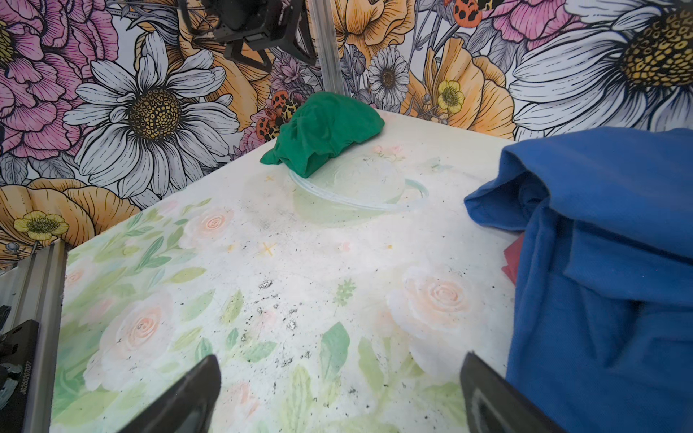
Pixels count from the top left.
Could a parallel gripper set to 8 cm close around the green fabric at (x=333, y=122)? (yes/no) no
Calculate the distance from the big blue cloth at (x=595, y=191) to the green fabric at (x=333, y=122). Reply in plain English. Straight-line distance, the big blue cloth at (x=595, y=191) to the green fabric at (x=333, y=122): 42.8 cm.
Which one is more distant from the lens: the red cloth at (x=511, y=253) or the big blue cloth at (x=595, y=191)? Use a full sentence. Of the red cloth at (x=511, y=253) and the big blue cloth at (x=595, y=191), the one farther from the camera is the red cloth.
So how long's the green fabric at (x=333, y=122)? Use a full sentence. At full length, the green fabric at (x=333, y=122) measures close to 24.2 cm.
